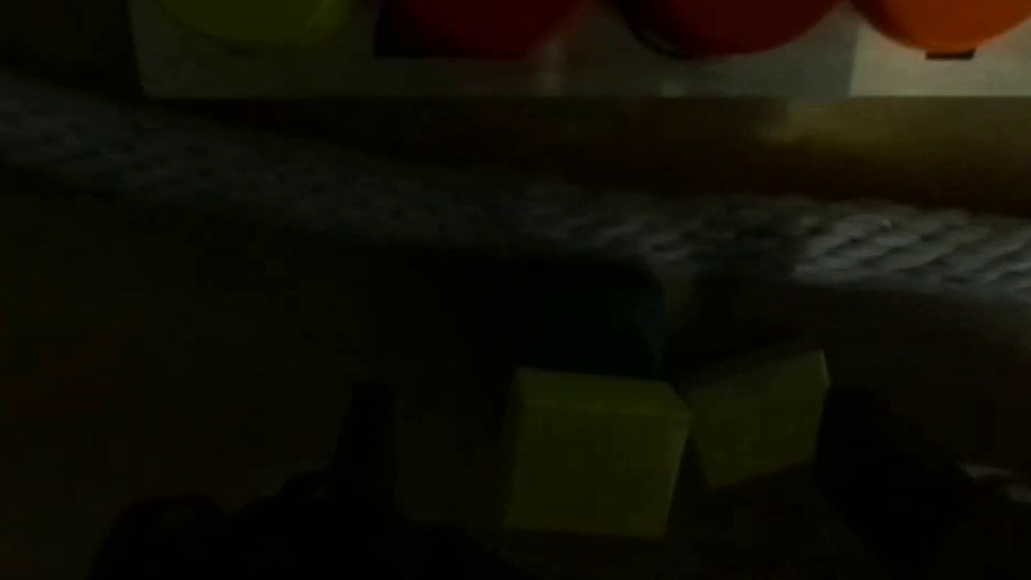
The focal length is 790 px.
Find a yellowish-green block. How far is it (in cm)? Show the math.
Position in the image: (598, 426)
Endpoints: (512, 447), (679, 463)
Size in the image = sqrt((679 - 512)^2 + (463 - 447)^2) = 168 px
Real size: about 3.2 cm
Distance from the camera = focal length * real size / size in the image = 790 * 3.2 / 168 = 15.0 cm
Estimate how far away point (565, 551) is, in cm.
20.3
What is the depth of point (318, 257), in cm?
17.7
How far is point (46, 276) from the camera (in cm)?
17.8
